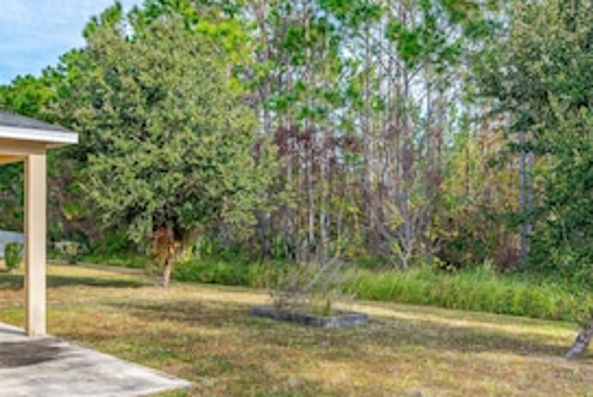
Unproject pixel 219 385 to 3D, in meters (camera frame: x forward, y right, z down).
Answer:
(5.72, -0.72, 1.81)

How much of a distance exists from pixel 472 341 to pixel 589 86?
3.74m

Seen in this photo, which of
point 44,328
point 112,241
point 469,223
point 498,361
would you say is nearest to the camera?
point 498,361

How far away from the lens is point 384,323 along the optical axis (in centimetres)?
954

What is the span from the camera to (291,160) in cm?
1844

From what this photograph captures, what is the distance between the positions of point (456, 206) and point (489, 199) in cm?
141

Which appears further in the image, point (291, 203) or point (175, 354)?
point (291, 203)

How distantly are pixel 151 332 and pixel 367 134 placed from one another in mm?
10477

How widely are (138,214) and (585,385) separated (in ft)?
30.3

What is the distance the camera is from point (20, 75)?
102 ft

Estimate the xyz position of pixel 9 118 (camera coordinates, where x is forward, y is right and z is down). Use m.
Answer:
(8.32, -3.58, -0.96)

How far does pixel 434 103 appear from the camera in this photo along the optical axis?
1719 centimetres

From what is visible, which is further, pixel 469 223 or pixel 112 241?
pixel 112 241

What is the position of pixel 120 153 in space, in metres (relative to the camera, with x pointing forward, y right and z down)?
(12.43, -3.35, -0.81)

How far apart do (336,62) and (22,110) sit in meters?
15.7

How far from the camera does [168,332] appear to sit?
8477 mm

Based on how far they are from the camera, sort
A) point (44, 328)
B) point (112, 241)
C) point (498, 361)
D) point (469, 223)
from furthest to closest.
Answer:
1. point (112, 241)
2. point (469, 223)
3. point (44, 328)
4. point (498, 361)

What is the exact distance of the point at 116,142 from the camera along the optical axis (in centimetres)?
1225

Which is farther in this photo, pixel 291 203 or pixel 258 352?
pixel 291 203

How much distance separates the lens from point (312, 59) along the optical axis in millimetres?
19580

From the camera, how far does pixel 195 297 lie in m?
12.7

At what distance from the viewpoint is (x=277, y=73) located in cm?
2027

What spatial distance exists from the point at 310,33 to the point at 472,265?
904 cm
